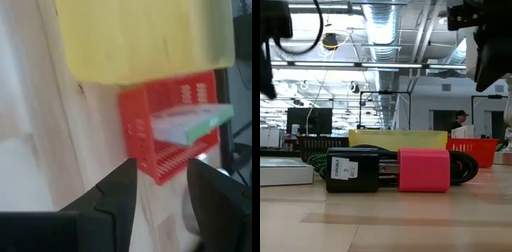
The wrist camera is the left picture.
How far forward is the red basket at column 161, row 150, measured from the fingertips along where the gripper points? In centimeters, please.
18.8 centimeters

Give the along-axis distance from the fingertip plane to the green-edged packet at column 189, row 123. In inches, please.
5.2 inches

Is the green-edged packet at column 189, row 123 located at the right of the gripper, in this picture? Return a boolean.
True

